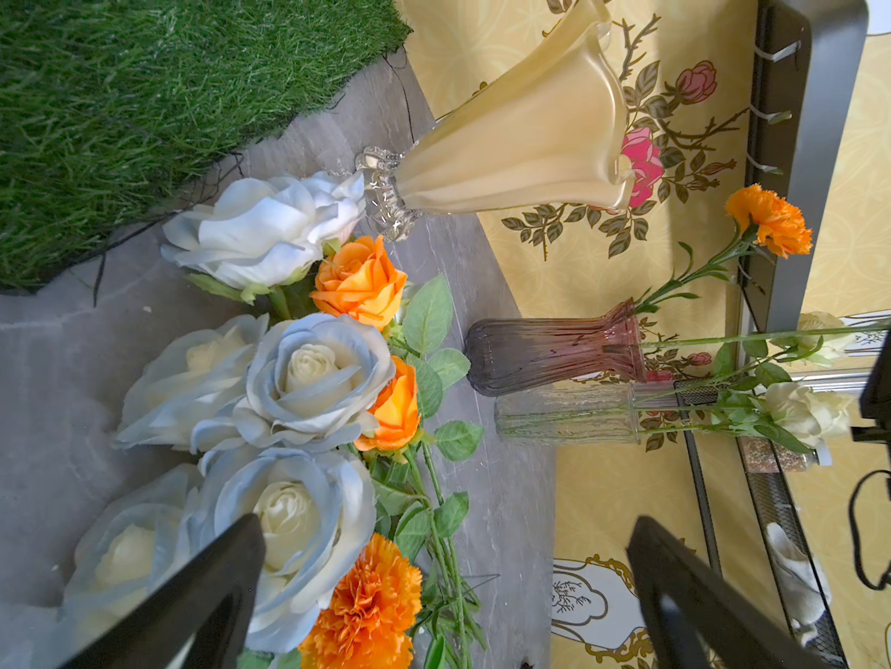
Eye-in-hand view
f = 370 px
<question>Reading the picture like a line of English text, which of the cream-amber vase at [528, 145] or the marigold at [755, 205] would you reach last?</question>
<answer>The marigold.</answer>
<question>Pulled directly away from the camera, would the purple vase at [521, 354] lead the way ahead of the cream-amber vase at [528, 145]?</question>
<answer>Yes.</answer>
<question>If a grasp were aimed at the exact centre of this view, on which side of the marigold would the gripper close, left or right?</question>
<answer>Left.</answer>
